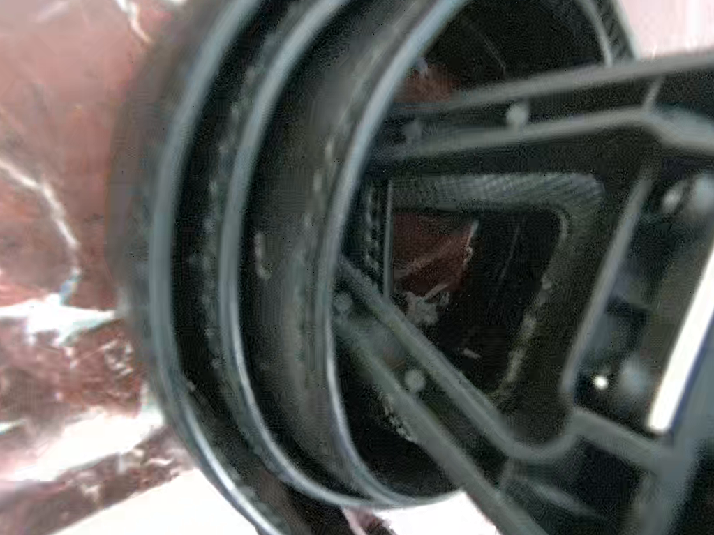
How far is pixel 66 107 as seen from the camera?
3.12 inches

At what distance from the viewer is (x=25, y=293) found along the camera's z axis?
0.08 metres

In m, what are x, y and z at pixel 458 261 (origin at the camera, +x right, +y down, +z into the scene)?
(0.031, -0.001, 0.143)

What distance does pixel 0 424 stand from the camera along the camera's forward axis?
0.08 metres

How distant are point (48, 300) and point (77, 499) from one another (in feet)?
0.13

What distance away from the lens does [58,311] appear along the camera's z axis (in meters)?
0.08

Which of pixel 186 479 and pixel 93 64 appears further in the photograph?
pixel 186 479

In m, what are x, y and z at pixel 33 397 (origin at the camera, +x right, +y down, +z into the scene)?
(-0.058, 0.022, 0.085)

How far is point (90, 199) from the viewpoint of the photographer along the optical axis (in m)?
0.08

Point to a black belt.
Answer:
(282,242)

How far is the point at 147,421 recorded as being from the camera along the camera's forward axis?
9.8 centimetres

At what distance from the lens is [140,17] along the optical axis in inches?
3.25

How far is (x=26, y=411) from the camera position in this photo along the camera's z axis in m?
0.09

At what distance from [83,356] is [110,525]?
37 millimetres

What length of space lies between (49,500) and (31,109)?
67mm

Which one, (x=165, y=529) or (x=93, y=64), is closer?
(x=93, y=64)
